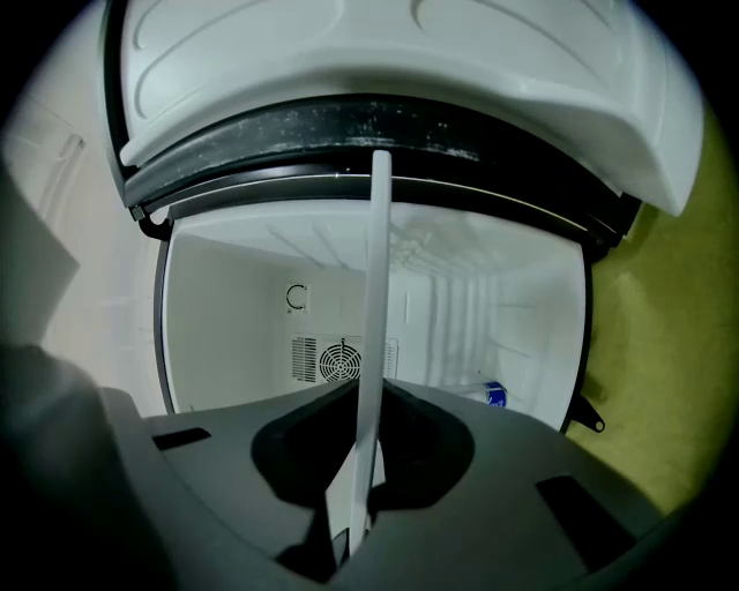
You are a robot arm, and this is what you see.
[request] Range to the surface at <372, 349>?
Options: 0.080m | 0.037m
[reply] 0.080m
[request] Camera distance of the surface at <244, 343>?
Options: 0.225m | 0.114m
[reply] 0.225m
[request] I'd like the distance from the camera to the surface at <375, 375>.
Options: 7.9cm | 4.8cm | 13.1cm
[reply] 7.9cm
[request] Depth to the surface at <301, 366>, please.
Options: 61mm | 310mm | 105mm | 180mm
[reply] 310mm
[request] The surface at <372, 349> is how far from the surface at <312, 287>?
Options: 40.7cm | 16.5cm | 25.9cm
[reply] 25.9cm
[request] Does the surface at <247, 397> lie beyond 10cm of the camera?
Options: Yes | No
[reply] Yes
